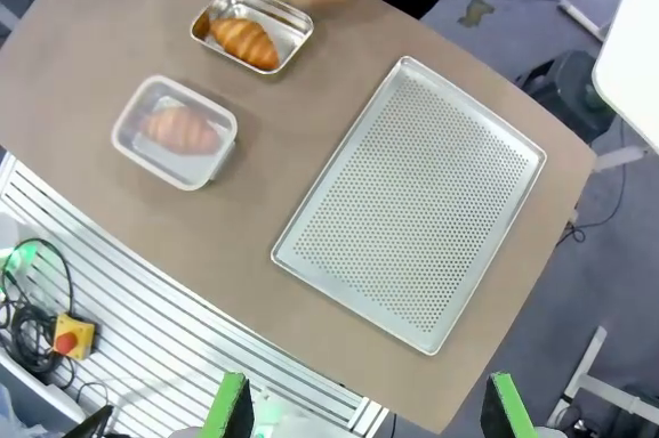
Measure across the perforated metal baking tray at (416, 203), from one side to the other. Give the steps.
Physical span ~ 30.9 cm
Opposite edges: (333, 154), (494, 256)
Span in pixels = sqrt((494 - 333)**2 + (256 - 154)**2) = 191 px
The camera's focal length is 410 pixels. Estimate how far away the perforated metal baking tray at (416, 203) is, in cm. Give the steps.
Depth = focal length * physical span / span in pixels = 410 * 30.9 / 191 = 66.3 cm
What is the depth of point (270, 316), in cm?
63.1
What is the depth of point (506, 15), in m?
1.575
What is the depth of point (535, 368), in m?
1.657
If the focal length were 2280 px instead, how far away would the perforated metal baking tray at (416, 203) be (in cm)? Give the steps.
Depth = focal length * physical span / span in pixels = 2280 * 30.9 / 191 = 368.9 cm
